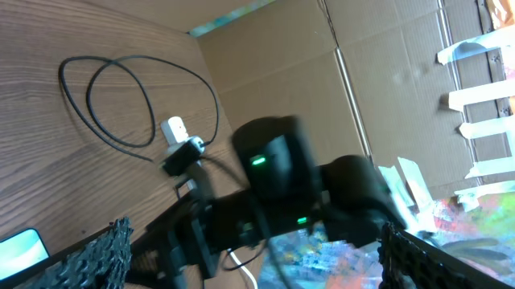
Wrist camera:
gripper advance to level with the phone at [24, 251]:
0.129 m.
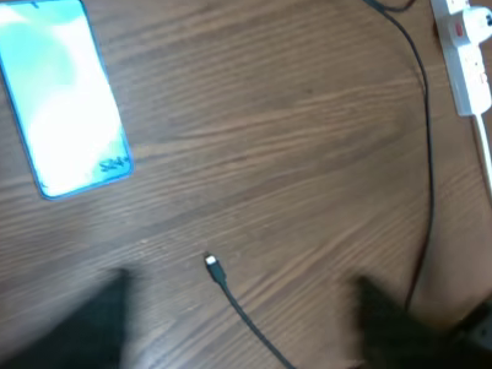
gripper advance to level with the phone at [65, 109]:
0.231 m.
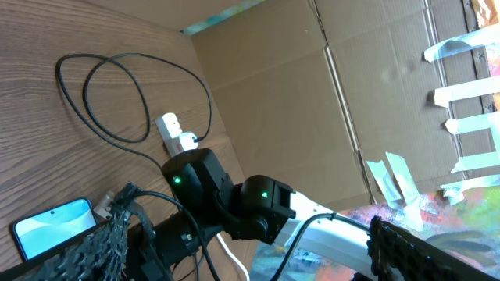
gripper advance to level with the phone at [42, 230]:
0.154 m.
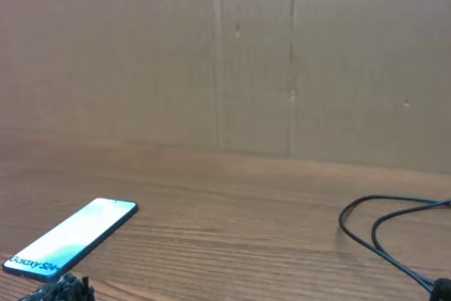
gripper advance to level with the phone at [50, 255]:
0.245 m.
